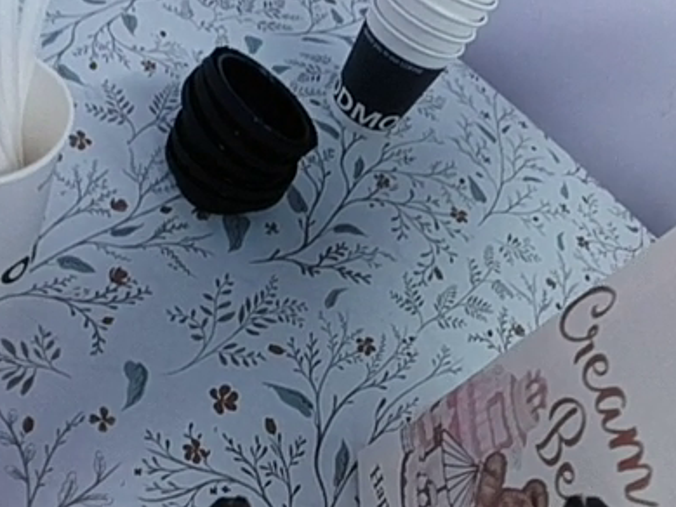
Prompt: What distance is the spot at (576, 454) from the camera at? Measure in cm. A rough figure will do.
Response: 18 cm

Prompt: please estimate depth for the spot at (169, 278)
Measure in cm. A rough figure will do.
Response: 35 cm

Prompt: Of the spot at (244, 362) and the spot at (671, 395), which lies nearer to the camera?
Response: the spot at (671, 395)

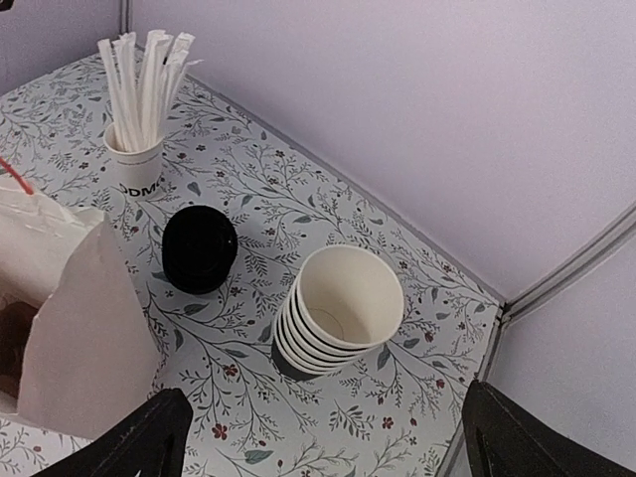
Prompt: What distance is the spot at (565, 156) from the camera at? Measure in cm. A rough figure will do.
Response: 39 cm

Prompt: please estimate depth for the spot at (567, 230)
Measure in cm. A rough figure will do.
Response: 45 cm

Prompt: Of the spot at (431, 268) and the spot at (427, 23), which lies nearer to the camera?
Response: the spot at (427, 23)

